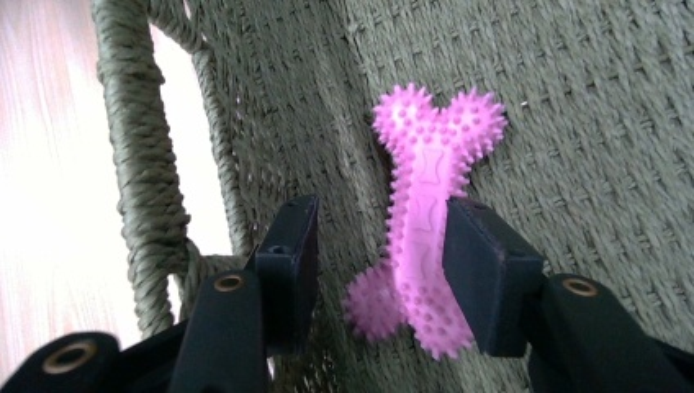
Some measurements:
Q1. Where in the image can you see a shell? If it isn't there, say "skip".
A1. skip

Q2. How far is the spot at pixel (x=149, y=213) from me, looking through this camera? Round it. Tell me briefly.
A2. Its depth is about 8 centimeters.

Q3. ok so the spot at pixel (x=362, y=167) and the pink spiky bone-shaped toy, which one is further away from the camera in this shot
Tell me briefly. If it isn't there, say "skip".
A3. My answer is the spot at pixel (x=362, y=167).

Q4. between the spot at pixel (x=81, y=41) and the spot at pixel (x=159, y=249) which is further from camera
Tell me briefly.
A4. My answer is the spot at pixel (x=81, y=41).

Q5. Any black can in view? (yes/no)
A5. No

